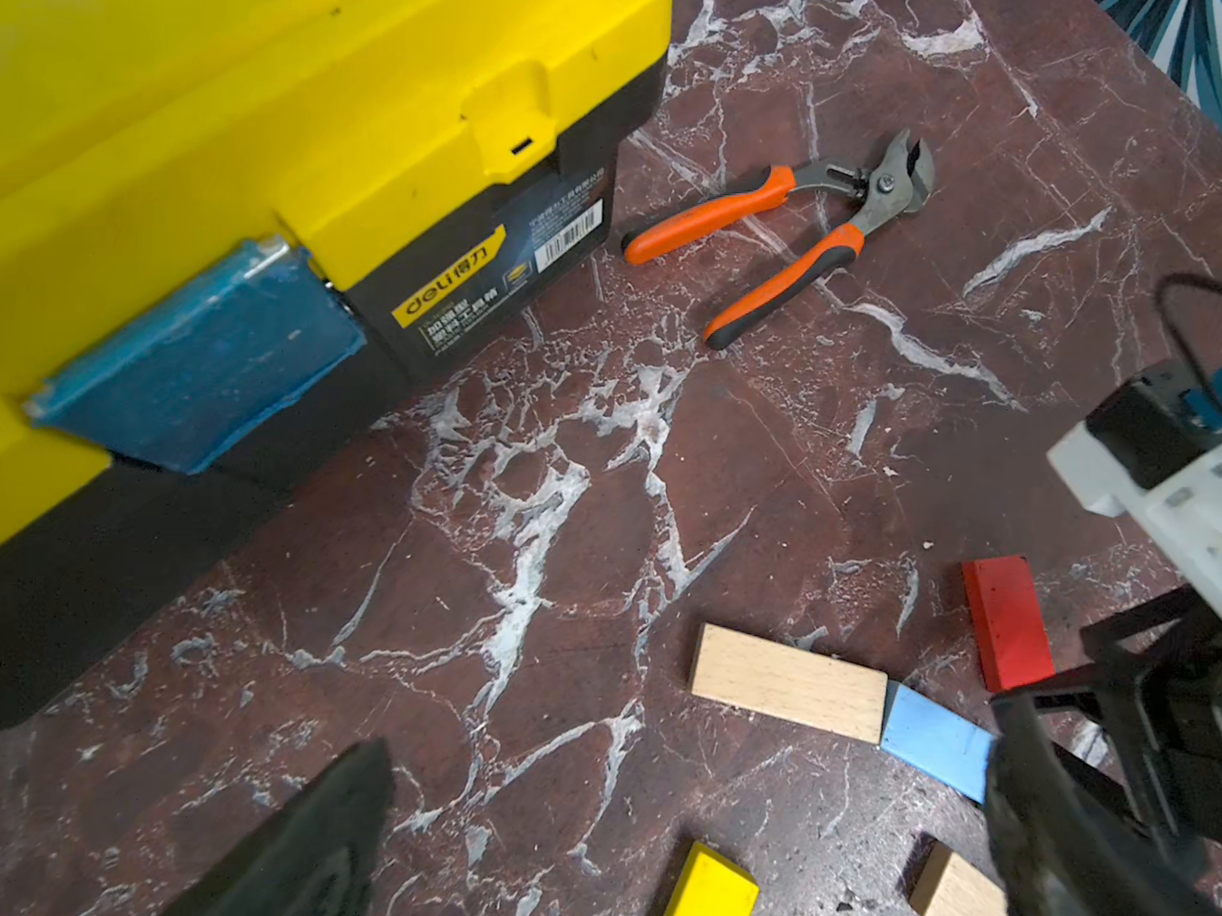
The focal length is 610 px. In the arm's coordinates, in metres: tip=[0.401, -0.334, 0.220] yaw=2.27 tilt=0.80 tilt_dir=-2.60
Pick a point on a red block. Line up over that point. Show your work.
Red block: at (997, 578)
Going straight down, the gripper lands at: (616, 678)
Gap right in the image ≈ 0.189 m
Gap up in the image ≈ 0.042 m
Image right, in the arm's axes = (cos(yaw), sin(yaw)) = (cos(2.27), sin(2.27)) = (-0.644, 0.765)
Image up, in the arm's axes = (-sin(yaw), cos(yaw)) = (-0.765, -0.644)
Move = gap right * image right + gap up * image up = 0.189 * (-0.644, 0.765) + 0.042 * (-0.765, -0.644) = (-0.154, 0.118) m
Target = tip + move = (0.401, -0.334) + (-0.154, 0.118) = (0.247, -0.216) m
Length of the move = sqrt((-0.154)^2 + 0.118^2) = 0.194 m
Lined up to begin with (within 0.02 m)? 0.194 >= 0.02, so no
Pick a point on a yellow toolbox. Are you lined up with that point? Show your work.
Yellow toolbox: at (151, 91)
Going straight down, the gripper lands at: (616, 678)
Gap right in the image ≈ -0.116 m
Gap up in the image ≈ 0.126 m
Image right, in the arm's axes = (cos(yaw), sin(yaw)) = (cos(2.27), sin(2.27)) = (-0.644, 0.765)
Image up, in the arm's axes = (-sin(yaw), cos(yaw)) = (-0.765, -0.644)
Move = gap right * image right + gap up * image up = -0.116 * (-0.644, 0.765) + 0.126 * (-0.765, -0.644) = (-0.022, -0.170) m
Target = tip + move = (0.401, -0.334) + (-0.022, -0.170) = (0.379, -0.504) m
Length of the move = sqrt((-0.022)^2 + (-0.170)^2) = 0.171 m
Lined up (within 0.02 m)? 0.171 >= 0.02, so no
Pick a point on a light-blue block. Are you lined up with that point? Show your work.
Light-blue block: at (931, 736)
Going straight down, the gripper lands at: (616, 678)
Gap right in the image ≈ 0.145 m
Gap up in the image ≈ -0.025 m
Image right, in the arm's axes = (cos(yaw), sin(yaw)) = (cos(2.27), sin(2.27)) = (-0.644, 0.765)
Image up, in the arm's axes = (-sin(yaw), cos(yaw)) = (-0.765, -0.644)
Move = gap right * image right + gap up * image up = 0.145 * (-0.644, 0.765) + (-0.025) * (-0.765, -0.644) = (-0.074, 0.127) m
Target = tip + move = (0.401, -0.334) + (-0.074, 0.127) = (0.327, -0.207) m
Length of the move = sqrt((-0.074)^2 + 0.127^2) = 0.147 m
Lined up (within 0.02 m)? 0.147 >= 0.02, so no
